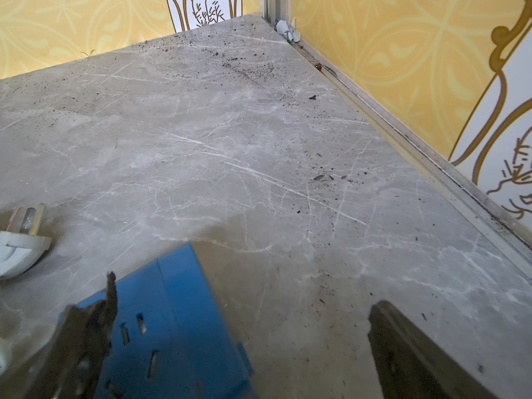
Prompt: How far are the fingers' ends from the blue cube socket at (176, 315)?
Options: 24 millimetres | 38 millimetres
Response: 24 millimetres

